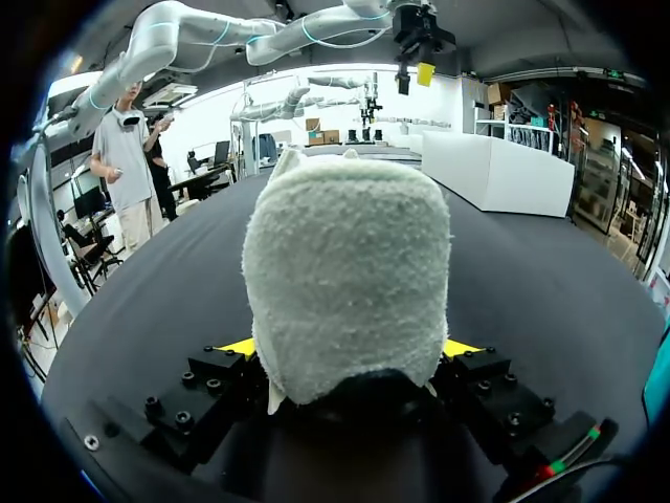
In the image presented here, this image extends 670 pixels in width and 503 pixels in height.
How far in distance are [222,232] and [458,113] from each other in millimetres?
5234

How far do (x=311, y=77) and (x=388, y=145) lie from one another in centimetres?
147.5

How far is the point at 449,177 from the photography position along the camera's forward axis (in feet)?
1.528

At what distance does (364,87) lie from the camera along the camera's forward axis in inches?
48.33

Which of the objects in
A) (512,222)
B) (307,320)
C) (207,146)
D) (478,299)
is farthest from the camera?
(207,146)

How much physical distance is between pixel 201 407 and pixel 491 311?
0.637ft

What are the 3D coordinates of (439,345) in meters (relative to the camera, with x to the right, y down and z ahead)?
(0.031, 0.031, 0.069)

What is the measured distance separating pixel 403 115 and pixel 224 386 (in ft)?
15.945

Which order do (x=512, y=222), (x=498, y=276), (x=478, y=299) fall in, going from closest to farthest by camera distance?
(x=478, y=299)
(x=498, y=276)
(x=512, y=222)

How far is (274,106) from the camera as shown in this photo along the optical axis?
4.502ft

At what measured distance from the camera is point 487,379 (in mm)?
61

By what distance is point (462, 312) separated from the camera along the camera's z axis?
155mm

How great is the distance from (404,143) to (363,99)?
1.021 meters

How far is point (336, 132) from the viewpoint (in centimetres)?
372.3

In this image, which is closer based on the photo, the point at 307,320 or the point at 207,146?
the point at 307,320

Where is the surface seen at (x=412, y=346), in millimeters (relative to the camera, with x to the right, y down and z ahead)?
(20, 28, 63)

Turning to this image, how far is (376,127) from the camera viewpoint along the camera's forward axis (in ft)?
11.416

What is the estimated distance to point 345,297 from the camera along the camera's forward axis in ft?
0.191

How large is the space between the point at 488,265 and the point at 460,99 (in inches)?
207.30

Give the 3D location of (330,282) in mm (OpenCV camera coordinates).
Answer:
(-5, 6, 58)

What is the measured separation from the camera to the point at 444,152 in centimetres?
46.4

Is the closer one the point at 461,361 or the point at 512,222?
the point at 461,361

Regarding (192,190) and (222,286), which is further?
(192,190)
